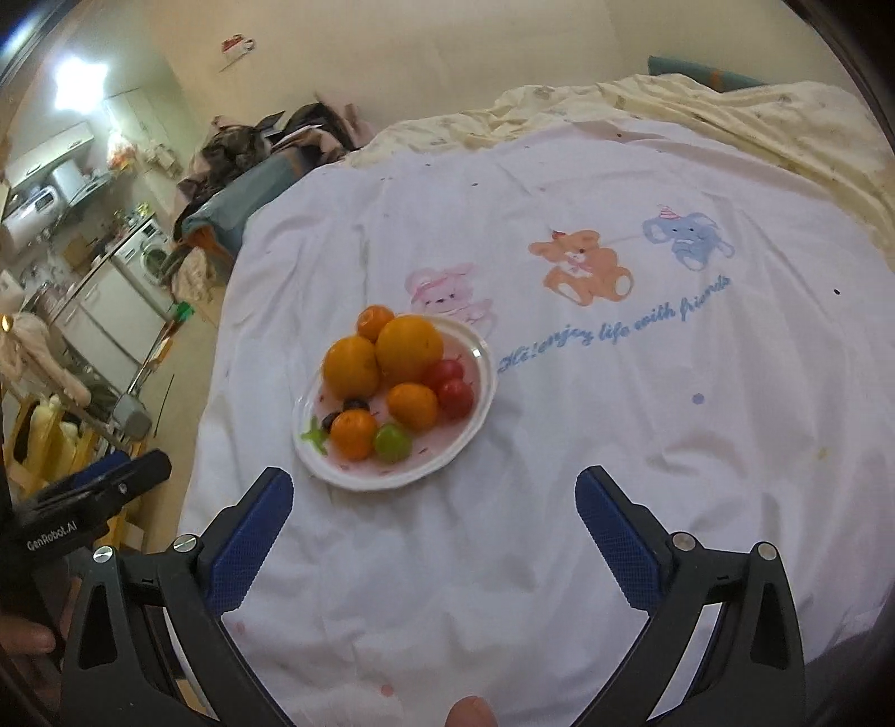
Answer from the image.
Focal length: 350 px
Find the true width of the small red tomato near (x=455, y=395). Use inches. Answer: 1.1
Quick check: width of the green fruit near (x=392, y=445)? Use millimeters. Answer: 32
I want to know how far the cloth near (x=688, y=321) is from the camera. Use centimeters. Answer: 25.5
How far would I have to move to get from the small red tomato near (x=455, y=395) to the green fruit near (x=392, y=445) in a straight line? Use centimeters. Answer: 6.4
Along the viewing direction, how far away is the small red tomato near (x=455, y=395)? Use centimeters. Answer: 27.6
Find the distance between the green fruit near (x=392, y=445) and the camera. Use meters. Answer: 0.271
